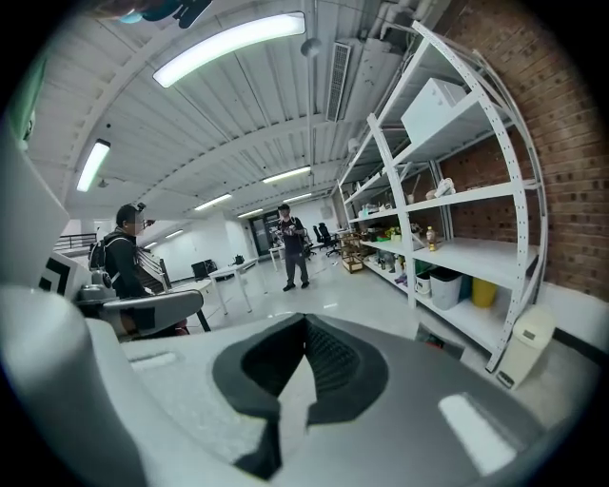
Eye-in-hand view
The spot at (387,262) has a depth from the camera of 2.12 m.
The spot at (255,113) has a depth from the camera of 1.63 m.
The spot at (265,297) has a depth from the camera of 2.63 m.
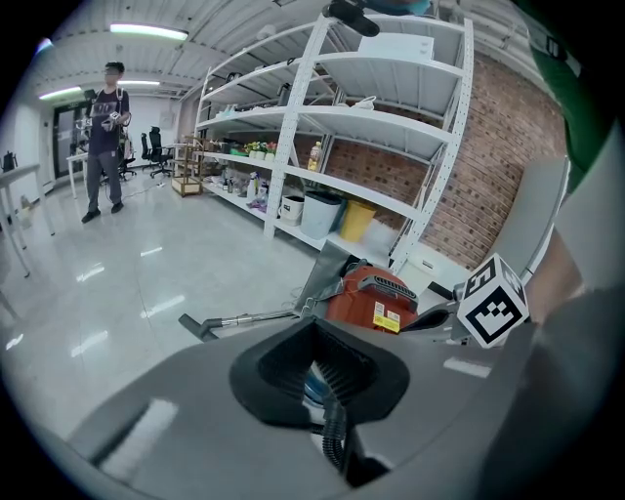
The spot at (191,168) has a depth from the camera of 1.79 m.
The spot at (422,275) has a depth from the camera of 0.67 m.
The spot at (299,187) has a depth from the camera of 1.63 m.
